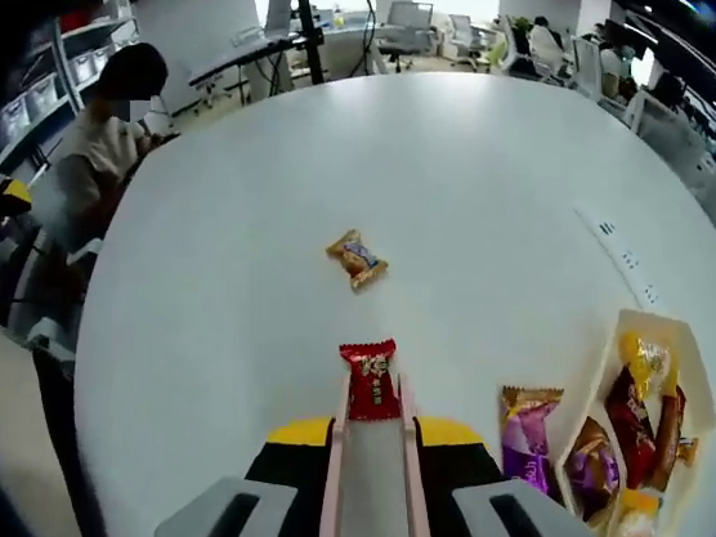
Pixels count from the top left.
Locate a small red snack packet and estimate the distance from the camera (inches).
Answer: (371, 376), 5.4 inches
What's the camera's distance to the orange packet at pixel (356, 258)? [inches] Leave out the unit.
Answer: 7.3
Is a purple packet in the frame?
Answer: yes
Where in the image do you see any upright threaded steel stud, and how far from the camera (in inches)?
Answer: no upright threaded steel stud in view
